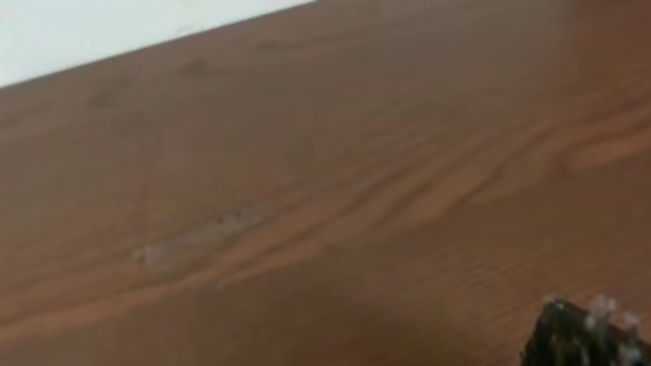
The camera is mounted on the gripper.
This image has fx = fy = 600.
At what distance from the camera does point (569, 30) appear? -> About 546mm
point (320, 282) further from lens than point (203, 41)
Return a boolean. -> False
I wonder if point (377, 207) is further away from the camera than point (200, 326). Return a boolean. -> True
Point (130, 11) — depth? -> About 565mm
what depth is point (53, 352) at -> About 306mm
